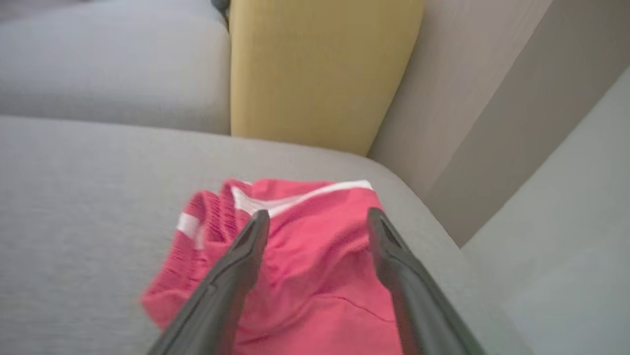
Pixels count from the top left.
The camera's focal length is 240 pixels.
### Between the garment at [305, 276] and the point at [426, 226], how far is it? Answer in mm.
around 239mm

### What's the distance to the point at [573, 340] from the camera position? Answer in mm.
around 463mm

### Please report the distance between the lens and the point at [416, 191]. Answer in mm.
around 454mm

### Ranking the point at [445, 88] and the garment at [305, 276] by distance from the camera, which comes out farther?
the point at [445, 88]

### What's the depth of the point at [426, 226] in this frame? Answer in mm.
around 329mm

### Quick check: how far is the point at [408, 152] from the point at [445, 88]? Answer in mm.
around 124mm

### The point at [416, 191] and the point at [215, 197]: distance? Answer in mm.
around 376mm

